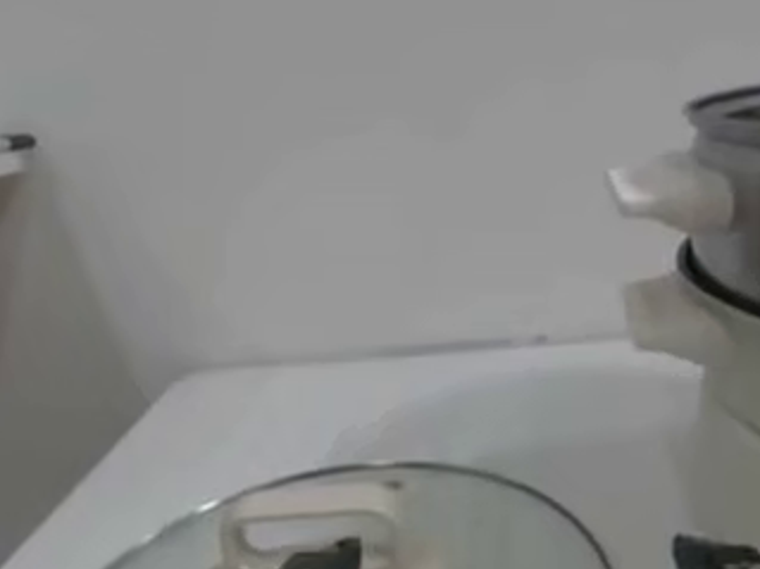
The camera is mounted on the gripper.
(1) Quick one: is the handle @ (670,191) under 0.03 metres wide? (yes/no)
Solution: no
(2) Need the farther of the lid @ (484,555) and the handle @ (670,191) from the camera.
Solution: lid
